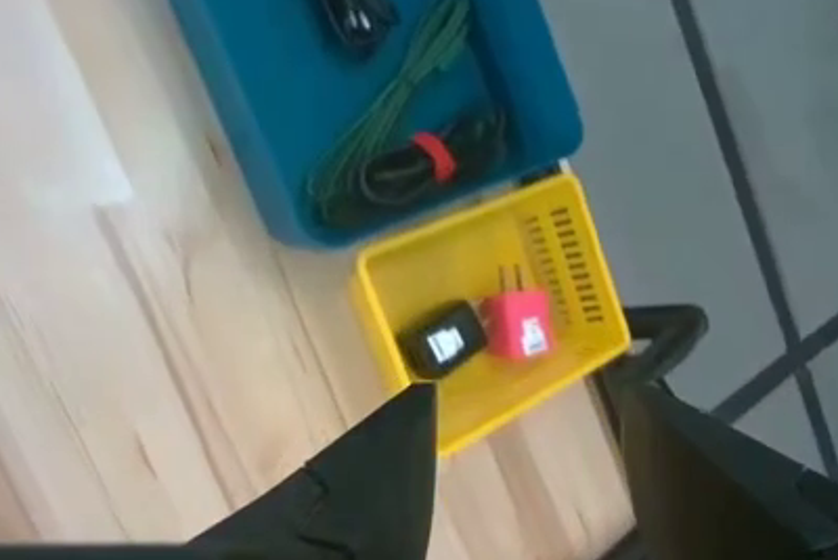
Q1. Tell me whether the jaws would still fall short of the wide blue tray at 371,80 once pushed 800mm along their axis. True or false?
A1. False.

Q2. How big is the gap between the gripper tips and the yellow tray at 461,275?
A2. 317mm.

Q3. gripper has to go left to reach the wide blue tray at 371,80? True or false?
A3. True.

